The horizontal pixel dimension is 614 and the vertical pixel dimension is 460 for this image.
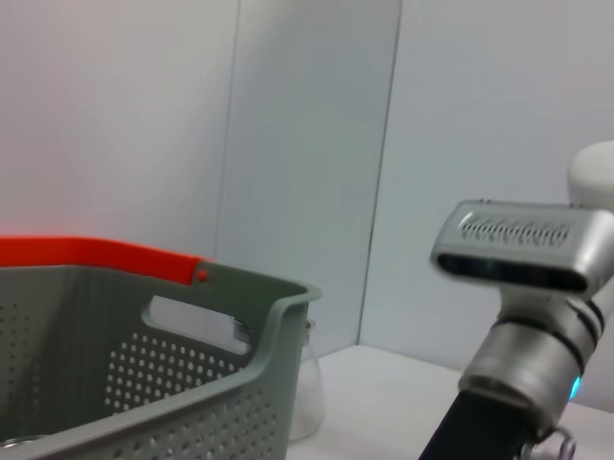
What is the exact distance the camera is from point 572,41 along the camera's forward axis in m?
0.82

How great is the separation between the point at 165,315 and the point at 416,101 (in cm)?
54.5

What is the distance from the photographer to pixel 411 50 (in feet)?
3.06

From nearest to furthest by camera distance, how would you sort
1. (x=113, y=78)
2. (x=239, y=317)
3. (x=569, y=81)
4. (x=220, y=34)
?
(x=239, y=317) < (x=113, y=78) < (x=220, y=34) < (x=569, y=81)

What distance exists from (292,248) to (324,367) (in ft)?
0.63

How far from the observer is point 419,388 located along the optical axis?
2.624ft

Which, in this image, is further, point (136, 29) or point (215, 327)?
point (215, 327)

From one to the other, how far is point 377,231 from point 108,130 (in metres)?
0.55

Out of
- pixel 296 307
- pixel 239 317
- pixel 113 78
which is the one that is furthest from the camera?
pixel 113 78

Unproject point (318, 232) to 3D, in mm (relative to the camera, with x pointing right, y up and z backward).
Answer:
(25, 2, -830)

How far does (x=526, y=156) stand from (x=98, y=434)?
0.77 metres

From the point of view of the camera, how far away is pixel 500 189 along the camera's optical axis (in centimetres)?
87.4

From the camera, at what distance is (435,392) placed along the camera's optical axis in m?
0.79

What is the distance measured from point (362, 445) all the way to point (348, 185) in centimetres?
40.4

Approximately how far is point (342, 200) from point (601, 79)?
15.33 inches

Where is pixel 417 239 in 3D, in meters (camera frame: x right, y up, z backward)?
(0.188, -0.008, -0.938)

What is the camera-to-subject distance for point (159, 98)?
21.86 inches

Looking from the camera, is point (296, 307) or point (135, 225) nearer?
point (296, 307)

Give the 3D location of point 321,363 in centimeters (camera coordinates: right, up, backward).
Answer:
(3.1, -19.1, -85.9)

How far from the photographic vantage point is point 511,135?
0.86 meters

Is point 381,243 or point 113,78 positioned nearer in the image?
point 113,78

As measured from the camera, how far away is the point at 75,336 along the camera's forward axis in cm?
49.4

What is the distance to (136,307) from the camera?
1.602ft
